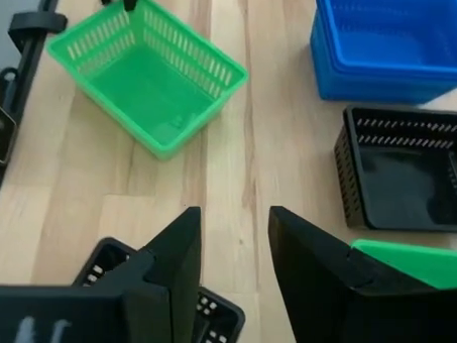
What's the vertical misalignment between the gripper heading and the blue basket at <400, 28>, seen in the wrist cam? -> up by 7.0 centimeters
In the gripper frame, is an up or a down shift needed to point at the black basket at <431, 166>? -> down
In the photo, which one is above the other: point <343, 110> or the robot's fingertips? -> point <343, 110>
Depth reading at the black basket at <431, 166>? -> 32.7 centimeters
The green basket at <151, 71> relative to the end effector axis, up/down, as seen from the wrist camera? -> up by 2.5 centimeters
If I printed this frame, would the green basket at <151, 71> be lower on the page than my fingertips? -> no
